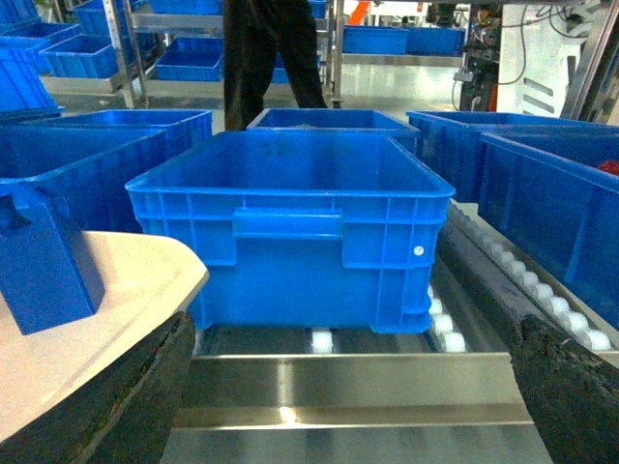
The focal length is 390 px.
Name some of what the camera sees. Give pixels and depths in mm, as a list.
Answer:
- tray (87, 309): 269 mm

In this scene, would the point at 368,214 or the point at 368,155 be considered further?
the point at 368,155

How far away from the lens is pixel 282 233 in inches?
14.11

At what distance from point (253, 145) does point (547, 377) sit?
2.444ft

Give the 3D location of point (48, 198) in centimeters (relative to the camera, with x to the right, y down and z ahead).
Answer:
(-17.6, -2.7, 25.5)

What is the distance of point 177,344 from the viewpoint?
3.47 inches

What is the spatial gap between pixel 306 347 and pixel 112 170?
36.9 centimetres

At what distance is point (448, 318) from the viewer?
1.577 feet

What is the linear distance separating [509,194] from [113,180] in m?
0.646

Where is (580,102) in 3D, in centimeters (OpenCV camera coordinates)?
(70.7, -36.4, 102.4)

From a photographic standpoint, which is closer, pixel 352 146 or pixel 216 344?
pixel 216 344

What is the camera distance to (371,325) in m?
0.436

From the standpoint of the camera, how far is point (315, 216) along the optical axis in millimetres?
356

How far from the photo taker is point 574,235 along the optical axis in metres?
0.517

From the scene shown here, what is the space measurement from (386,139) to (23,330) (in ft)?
2.030

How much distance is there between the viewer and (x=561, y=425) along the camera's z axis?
0.080 meters

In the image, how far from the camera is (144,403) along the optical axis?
0.249 feet

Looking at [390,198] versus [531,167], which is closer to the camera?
[390,198]
